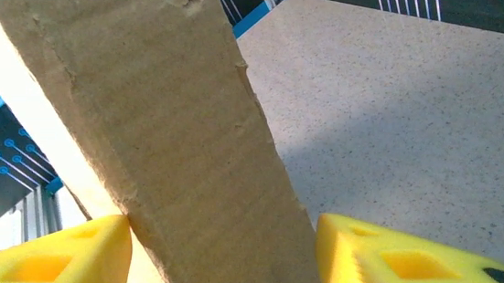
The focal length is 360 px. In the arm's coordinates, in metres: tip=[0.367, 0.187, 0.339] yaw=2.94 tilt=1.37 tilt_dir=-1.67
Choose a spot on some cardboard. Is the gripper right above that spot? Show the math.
Cardboard: pixel (97, 27)
Going straight down, the gripper lands at: (254, 266)
Gap right in the picture ≈ -0.007 m
Gap up in the picture ≈ 0.028 m
Picture right, in the arm's axes = (cos(yaw), sin(yaw)) = (cos(2.94), sin(2.94)) = (-0.980, 0.200)
Picture up, in the arm's axes = (-sin(yaw), cos(yaw)) = (-0.200, -0.980)
Move = gap right × picture right + gap up × picture up = -0.007 × (-0.980, 0.200) + 0.028 × (-0.200, -0.980) = (0.001, -0.029) m
Goal = tip + move = (0.367, 0.187) + (0.001, -0.029) = (0.368, 0.158) m
Distance to move = √(0.001² + (-0.029)²) = 0.029 m
Lined up (within 0.02 m)? 0.029 ≥ 0.02, so no
